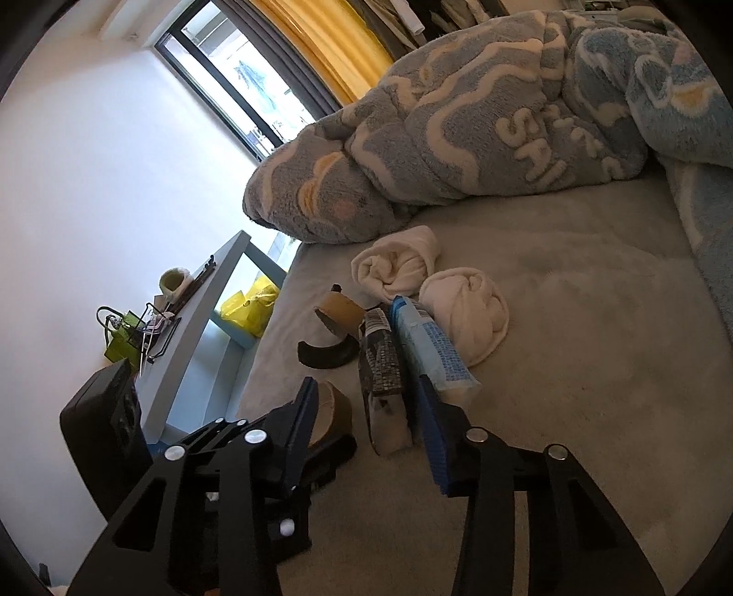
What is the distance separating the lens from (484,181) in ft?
0.76

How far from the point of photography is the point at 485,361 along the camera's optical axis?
0.15 metres

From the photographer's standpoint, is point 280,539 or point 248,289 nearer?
point 280,539

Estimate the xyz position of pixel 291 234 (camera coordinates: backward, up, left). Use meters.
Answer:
(-0.318, 0.088, 0.089)

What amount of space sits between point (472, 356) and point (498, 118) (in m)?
0.21

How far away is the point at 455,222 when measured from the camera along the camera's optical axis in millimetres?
267

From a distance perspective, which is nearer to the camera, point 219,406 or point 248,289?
point 219,406

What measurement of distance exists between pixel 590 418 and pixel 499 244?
161 millimetres

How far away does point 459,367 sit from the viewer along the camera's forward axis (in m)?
0.11

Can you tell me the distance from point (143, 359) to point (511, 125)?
3.301 ft

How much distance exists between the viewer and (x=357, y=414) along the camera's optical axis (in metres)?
0.17

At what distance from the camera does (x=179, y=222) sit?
1.21 meters

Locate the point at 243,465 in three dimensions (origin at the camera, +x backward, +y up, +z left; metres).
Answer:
(-0.061, -0.041, 0.032)

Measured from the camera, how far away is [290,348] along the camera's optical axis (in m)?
0.27

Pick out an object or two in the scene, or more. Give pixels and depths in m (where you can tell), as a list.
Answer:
- light blue shelf (206,330)
- blue-white packet (429,344): 0.124 m

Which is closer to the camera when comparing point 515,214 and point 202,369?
point 515,214

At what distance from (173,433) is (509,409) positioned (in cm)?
63.5

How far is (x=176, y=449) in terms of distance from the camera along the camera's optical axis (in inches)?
2.44
